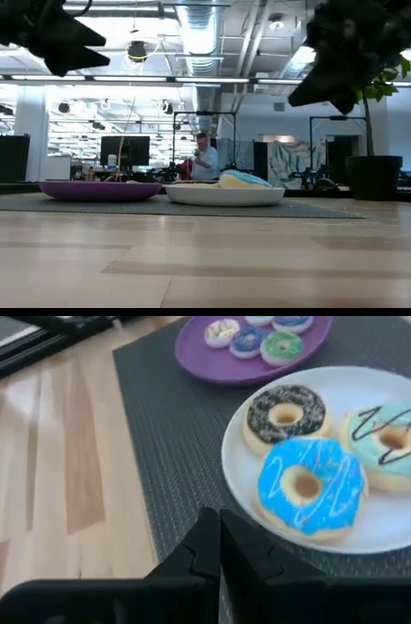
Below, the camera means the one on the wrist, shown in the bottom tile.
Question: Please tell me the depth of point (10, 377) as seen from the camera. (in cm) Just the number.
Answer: 51.1

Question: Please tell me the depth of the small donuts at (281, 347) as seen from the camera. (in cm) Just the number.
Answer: 33.4

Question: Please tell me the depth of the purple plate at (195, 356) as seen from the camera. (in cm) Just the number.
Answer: 38.6

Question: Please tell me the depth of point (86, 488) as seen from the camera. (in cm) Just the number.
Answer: 31.6

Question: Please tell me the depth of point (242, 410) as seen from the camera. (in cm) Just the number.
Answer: 28.8

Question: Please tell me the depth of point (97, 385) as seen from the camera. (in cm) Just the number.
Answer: 42.3

